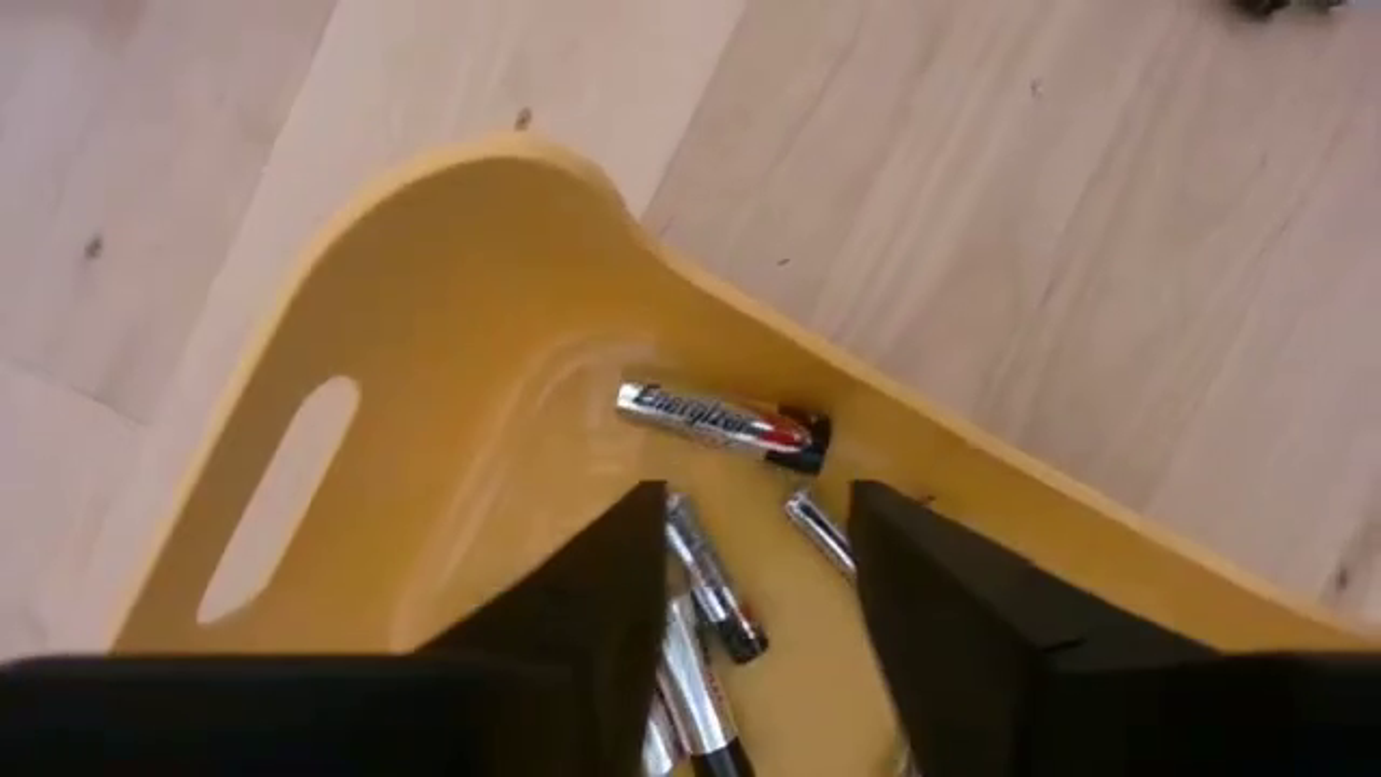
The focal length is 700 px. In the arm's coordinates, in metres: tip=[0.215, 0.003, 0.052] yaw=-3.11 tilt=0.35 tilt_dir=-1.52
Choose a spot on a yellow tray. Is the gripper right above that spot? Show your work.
Yellow tray: pixel (432, 324)
Spot straight below the gripper: (740, 473)
Offset right in the image ≈ -0.059 m
Offset up in the image ≈ 0.033 m
Image right, in the arm's axes = (cos(yaw), sin(yaw)) = (cos(-3.11), sin(-3.11)) = (-1.000, -0.032)
Image up, in the arm's axes = (-sin(yaw), cos(yaw)) = (0.032, -1.000)
Move = offset right · image right + offset up · image up = -0.059 · (-1.000, -0.032) + 0.033 · (0.032, -1.000) = (0.060, -0.031) m
Target = tip + move = (0.215, 0.003) + (0.060, -0.031) = (0.275, -0.028) m
Length of the move = √(0.060² + (-0.031)²) = 0.068 m
Lined up (within 0.02 m)? 0.068 ≥ 0.02, so no
